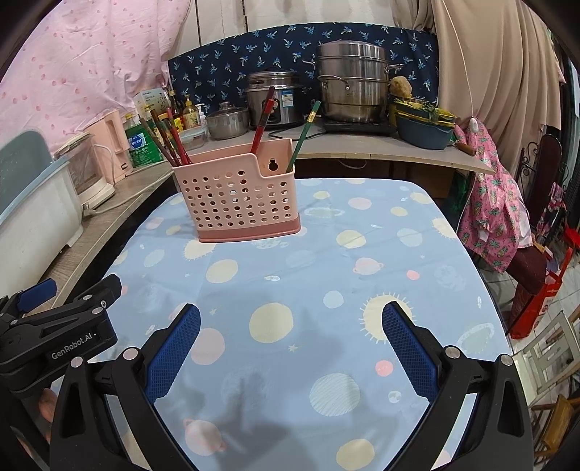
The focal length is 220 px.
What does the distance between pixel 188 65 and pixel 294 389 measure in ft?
4.62

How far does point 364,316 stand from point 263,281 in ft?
0.46

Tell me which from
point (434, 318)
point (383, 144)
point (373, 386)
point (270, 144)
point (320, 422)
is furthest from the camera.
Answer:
point (383, 144)

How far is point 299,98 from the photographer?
79.2 centimetres

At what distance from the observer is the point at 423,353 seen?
0.222 ft

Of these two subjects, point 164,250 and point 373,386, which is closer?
point 373,386

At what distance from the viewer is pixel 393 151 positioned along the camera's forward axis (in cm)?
58.8

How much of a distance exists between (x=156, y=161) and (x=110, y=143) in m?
0.21

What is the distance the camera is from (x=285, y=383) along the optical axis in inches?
7.63

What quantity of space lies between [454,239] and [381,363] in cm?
26.2

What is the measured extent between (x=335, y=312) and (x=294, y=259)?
0.10 m

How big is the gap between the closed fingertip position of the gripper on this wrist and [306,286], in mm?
159

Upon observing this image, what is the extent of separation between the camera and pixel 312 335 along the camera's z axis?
9.18 inches

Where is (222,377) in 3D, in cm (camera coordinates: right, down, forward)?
(-7.4, 14.3, 20.1)

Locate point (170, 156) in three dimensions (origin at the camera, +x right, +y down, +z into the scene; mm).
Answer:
(-186, -134, 292)

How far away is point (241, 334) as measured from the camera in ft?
0.79

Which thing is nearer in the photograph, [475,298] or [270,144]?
[475,298]

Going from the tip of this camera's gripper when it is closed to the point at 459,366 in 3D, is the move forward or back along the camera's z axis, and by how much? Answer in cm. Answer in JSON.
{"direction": "back", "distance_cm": 7.6}

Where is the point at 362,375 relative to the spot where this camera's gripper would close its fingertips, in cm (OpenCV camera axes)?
(7.0, 9.7, 6.1)

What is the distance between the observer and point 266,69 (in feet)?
2.82

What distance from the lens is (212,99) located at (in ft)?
3.32

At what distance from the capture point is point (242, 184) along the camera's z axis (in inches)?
12.30

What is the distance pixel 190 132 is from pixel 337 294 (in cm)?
86.4

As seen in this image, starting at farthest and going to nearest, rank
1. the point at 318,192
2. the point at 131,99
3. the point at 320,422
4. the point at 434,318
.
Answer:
1. the point at 131,99
2. the point at 318,192
3. the point at 434,318
4. the point at 320,422

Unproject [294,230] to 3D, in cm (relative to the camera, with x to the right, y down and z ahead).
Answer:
(0.6, -2.1, 37.3)

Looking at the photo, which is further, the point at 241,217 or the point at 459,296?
the point at 241,217

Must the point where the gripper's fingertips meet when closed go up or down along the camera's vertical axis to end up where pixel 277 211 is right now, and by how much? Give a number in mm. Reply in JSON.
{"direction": "up", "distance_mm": 86}
